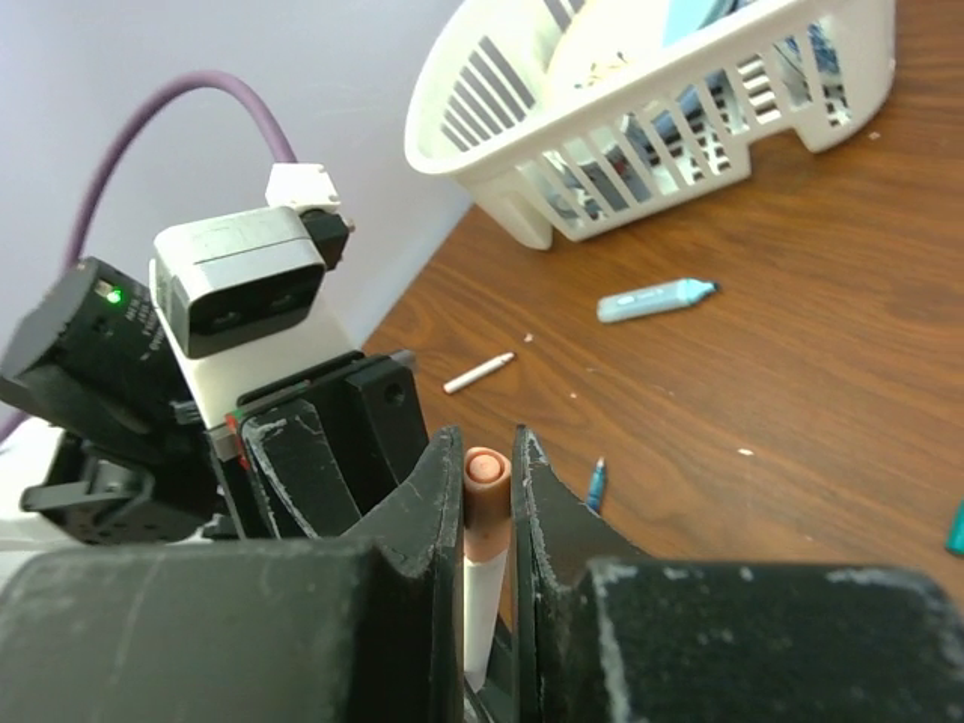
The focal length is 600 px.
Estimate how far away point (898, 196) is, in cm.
41.8
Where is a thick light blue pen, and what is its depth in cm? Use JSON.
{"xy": [652, 300], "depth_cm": 48.3}
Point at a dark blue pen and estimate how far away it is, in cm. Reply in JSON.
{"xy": [597, 487], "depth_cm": 44.5}
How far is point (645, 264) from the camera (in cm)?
52.4
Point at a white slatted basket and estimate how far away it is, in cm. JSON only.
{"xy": [646, 106], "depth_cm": 42.5}
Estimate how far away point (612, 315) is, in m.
0.505
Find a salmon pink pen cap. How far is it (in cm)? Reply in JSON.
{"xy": [487, 479], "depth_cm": 13.0}
